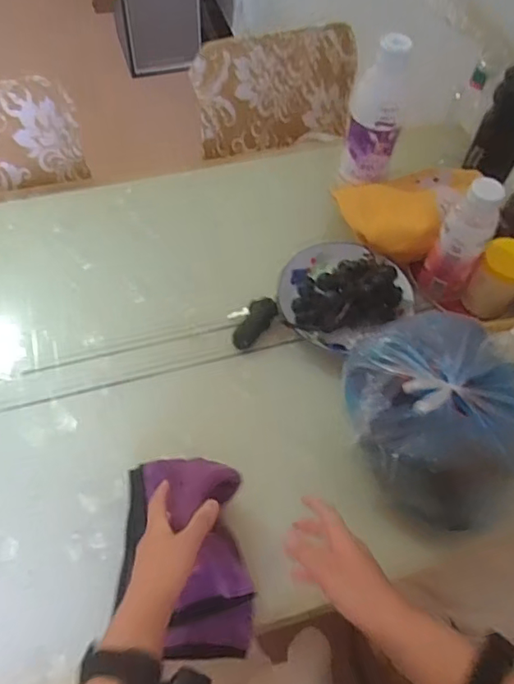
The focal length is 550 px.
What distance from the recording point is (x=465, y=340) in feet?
1.957

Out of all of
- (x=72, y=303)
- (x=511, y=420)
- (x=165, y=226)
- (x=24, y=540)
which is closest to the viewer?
(x=511, y=420)

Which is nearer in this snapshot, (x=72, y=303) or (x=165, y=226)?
(x=72, y=303)

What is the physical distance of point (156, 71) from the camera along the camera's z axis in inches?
94.39

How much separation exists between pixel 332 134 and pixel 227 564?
3.026 feet

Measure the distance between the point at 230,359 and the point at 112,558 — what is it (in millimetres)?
289

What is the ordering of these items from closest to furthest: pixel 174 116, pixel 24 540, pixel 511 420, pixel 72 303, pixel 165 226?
pixel 511 420 < pixel 24 540 < pixel 72 303 < pixel 165 226 < pixel 174 116

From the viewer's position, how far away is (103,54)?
90.47 inches

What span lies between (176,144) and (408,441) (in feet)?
7.252

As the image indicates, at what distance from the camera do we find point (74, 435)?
685mm

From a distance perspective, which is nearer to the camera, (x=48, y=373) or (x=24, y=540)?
(x=24, y=540)

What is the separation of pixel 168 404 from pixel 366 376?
0.271 m

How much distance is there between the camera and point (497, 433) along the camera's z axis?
0.545 meters

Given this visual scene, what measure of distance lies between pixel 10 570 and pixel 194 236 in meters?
0.525

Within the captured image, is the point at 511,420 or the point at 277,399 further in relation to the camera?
the point at 277,399

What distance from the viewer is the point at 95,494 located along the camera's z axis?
654 millimetres

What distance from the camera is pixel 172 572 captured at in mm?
467

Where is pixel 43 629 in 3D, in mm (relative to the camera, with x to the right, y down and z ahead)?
(-224, 301, 573)

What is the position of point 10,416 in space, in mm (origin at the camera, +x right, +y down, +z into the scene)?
(-312, 94, 693)

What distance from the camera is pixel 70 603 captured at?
58.6 centimetres

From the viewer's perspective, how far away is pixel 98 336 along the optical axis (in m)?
0.767

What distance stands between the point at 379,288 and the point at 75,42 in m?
2.145

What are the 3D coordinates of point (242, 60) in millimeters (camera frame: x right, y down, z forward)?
(-26, -515, 1000)
